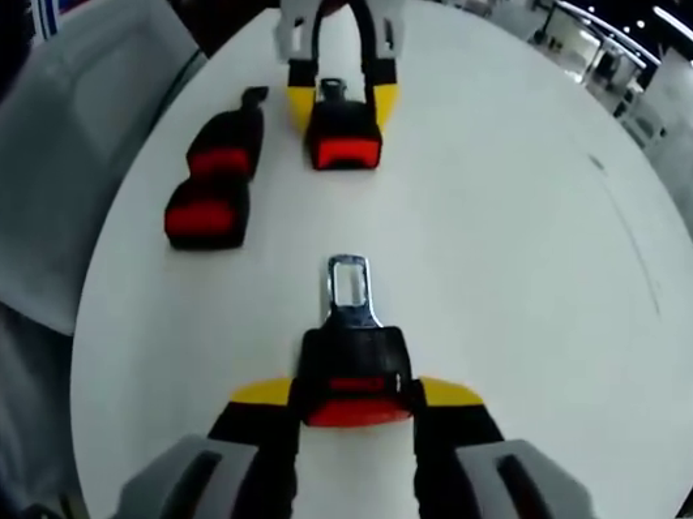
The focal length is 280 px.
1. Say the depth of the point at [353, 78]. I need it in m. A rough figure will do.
0.28 metres.
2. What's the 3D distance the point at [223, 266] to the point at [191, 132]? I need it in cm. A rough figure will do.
16 centimetres.
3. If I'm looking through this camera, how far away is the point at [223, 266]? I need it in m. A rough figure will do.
0.15 metres.
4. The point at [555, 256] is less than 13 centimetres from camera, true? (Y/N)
N.
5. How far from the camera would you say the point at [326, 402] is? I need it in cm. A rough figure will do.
10 centimetres.
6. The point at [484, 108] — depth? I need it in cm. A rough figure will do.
28 centimetres.
